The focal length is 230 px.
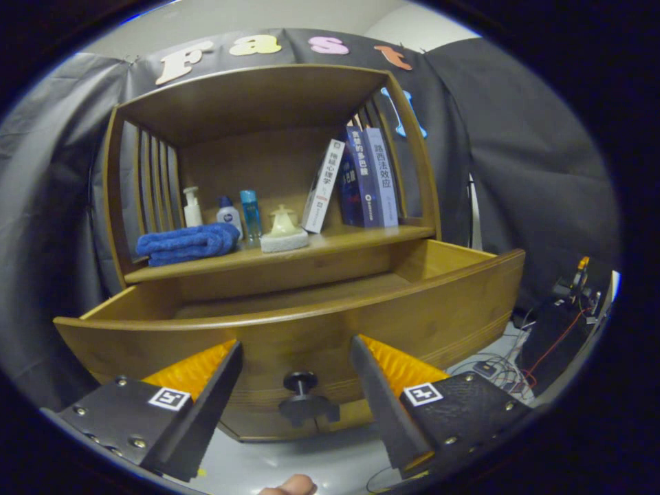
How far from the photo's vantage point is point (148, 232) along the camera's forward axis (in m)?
0.37

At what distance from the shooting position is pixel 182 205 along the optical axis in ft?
1.73

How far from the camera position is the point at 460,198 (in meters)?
0.90

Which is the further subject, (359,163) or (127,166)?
(127,166)

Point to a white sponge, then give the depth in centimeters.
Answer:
(285, 243), 31.1 centimeters

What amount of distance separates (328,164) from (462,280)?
1.320ft

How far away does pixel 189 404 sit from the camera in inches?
2.09

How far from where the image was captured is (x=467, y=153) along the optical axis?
2.837 ft

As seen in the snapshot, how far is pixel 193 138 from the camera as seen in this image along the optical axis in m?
0.49

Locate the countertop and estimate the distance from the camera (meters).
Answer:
(347, 240), 0.341 meters

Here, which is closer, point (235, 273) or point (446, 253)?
point (446, 253)

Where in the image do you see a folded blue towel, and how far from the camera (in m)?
(186, 243), 0.313 m

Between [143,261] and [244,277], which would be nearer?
[143,261]

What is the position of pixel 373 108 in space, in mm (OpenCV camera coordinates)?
(115, -370, 423)

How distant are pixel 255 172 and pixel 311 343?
23.46 inches

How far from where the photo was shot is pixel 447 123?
799 mm

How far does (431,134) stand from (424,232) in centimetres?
72.9

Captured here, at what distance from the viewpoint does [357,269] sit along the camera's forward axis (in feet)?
1.60

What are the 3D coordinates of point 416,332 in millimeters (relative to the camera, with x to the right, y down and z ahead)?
(74, 79, 166)

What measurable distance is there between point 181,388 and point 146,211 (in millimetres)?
484

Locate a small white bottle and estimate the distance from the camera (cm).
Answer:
[227,212], 53.1 cm

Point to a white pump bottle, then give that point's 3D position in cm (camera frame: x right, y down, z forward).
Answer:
[192, 207], at (-34.8, -12.4, 49.6)
